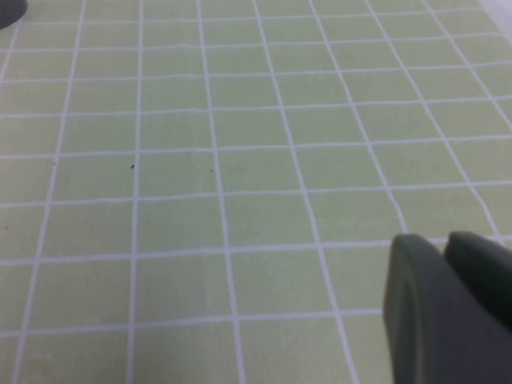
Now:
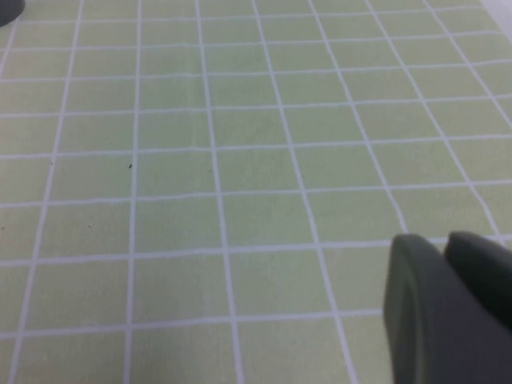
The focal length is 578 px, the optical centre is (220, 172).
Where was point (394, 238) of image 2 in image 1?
[394, 238]
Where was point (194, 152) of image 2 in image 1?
[196, 152]
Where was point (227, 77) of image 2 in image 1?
[229, 78]
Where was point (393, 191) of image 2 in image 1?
[393, 191]
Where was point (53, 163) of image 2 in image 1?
[55, 164]
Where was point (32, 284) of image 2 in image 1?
[35, 283]
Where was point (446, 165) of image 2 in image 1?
[446, 166]
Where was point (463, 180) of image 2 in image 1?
[463, 180]
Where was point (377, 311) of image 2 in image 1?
[378, 311]
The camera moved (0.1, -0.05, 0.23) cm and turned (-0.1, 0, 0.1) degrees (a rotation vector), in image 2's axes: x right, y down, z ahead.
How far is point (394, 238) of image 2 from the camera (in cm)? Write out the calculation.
Match in image 1: (394, 238)
Lens distortion: small
With the camera's turn undone = (394, 238) rotated by (0.1, 0, -0.1) degrees = (394, 237)
Parallax in y = 237 - 238 = -1 px, too small to triangulate
Estimated depth: about 30.5 cm
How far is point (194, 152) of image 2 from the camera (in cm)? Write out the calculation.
Match in image 1: (196, 152)
Lens distortion: small
With the camera's turn undone = (196, 152) rotated by (0.1, 0, -0.1) degrees = (196, 151)
Parallax in x = 196 - 194 = 2 px, too small to triangulate
Estimated depth: about 36.6 cm
